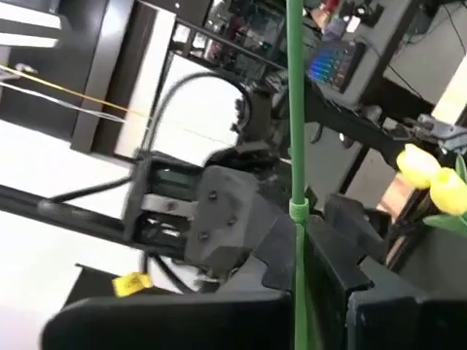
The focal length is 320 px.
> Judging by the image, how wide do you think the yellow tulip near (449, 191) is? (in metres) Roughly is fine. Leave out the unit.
0.04
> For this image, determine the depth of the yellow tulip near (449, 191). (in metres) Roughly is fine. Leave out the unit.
0.28
